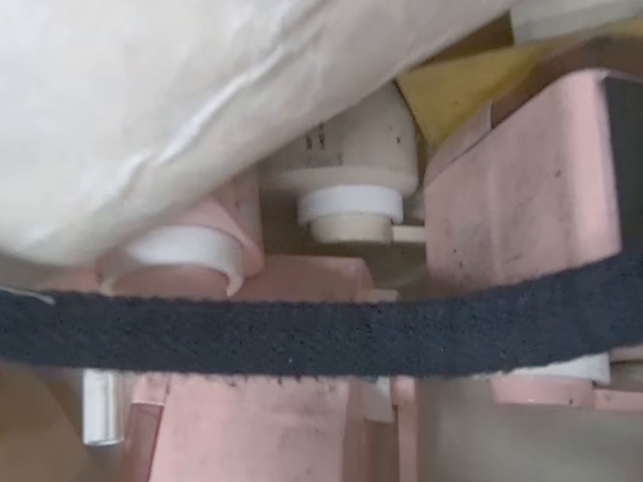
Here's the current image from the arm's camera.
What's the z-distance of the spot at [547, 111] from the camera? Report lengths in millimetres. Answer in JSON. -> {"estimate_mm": 152}
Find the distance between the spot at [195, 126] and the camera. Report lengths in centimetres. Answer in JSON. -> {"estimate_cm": 9.6}
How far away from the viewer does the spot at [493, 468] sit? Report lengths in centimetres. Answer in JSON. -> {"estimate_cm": 20.8}
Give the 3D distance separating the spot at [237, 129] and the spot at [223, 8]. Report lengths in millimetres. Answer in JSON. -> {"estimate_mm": 20}
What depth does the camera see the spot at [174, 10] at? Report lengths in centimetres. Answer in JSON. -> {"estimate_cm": 8.3}
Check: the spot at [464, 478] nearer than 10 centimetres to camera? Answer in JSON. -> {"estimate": false}
